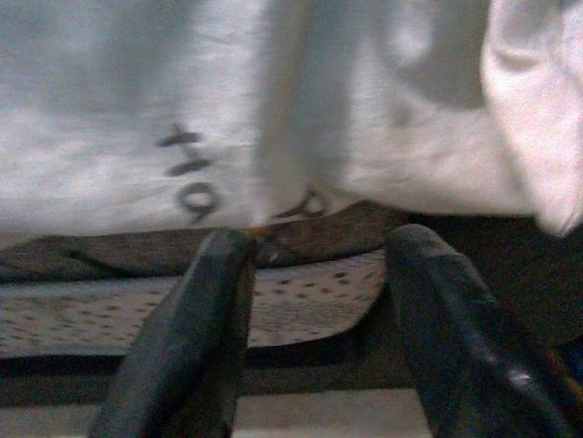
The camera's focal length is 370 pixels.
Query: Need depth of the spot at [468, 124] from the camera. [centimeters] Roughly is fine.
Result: It's roughly 12 cm from the lens.
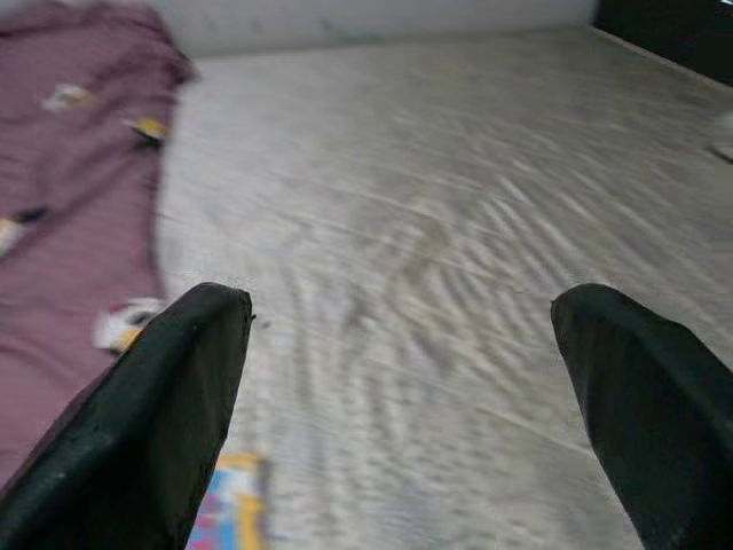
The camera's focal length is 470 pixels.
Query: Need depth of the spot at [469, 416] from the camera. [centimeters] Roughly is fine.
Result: It's roughly 47 cm from the lens.
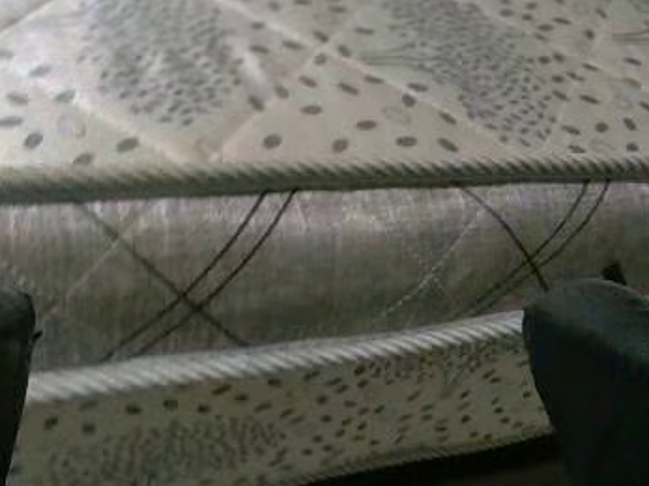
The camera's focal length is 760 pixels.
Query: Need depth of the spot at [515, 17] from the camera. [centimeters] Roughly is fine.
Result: It's roughly 40 cm from the lens.
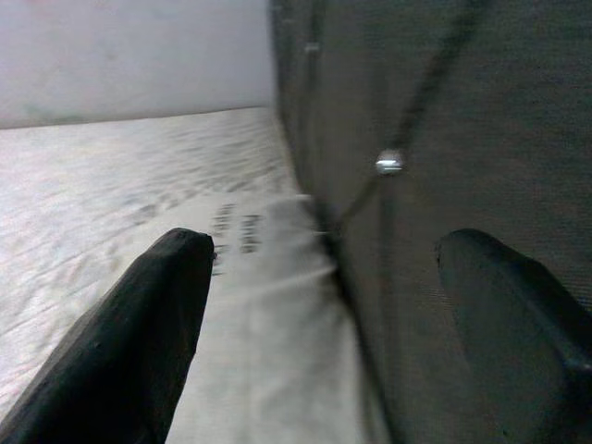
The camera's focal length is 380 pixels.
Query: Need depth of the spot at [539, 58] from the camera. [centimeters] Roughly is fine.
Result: It's roughly 12 cm from the lens.
